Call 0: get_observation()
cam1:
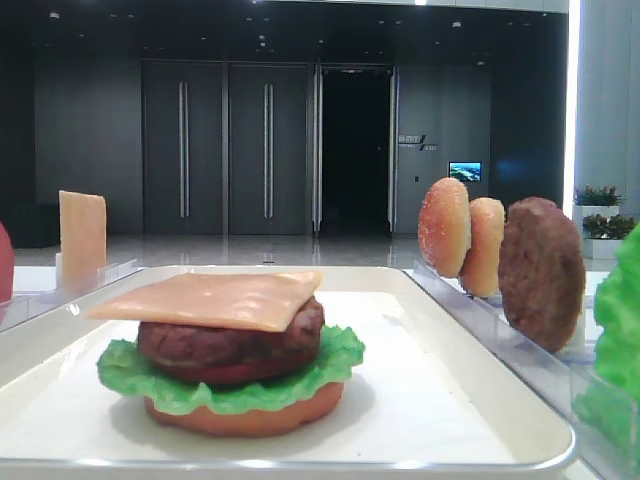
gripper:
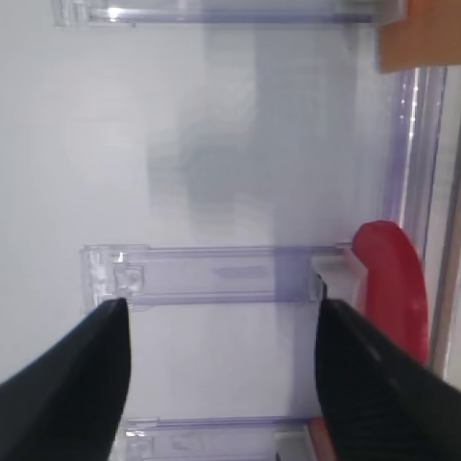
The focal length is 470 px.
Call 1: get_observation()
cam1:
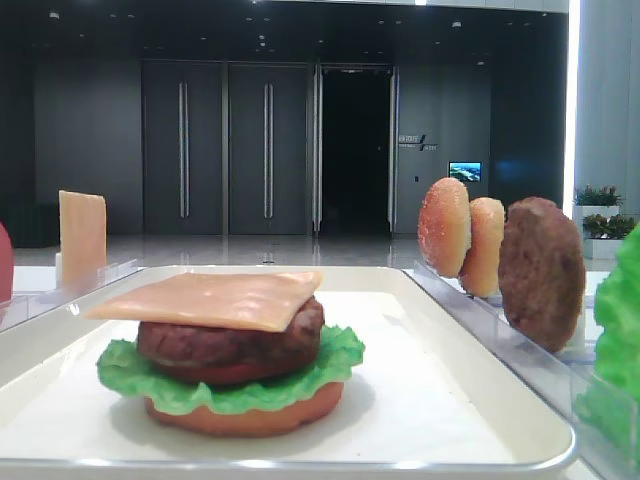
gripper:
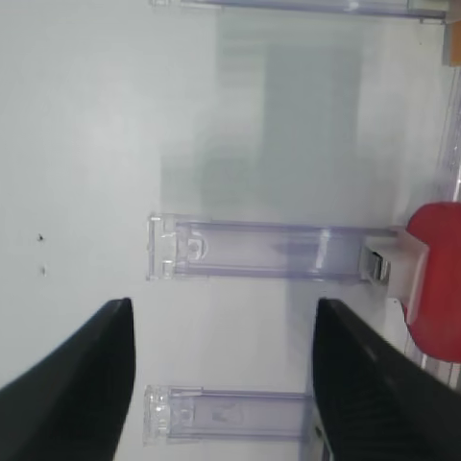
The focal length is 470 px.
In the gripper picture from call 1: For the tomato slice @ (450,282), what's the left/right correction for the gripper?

106 millimetres to the right

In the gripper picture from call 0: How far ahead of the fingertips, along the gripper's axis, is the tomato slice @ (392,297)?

72 millimetres

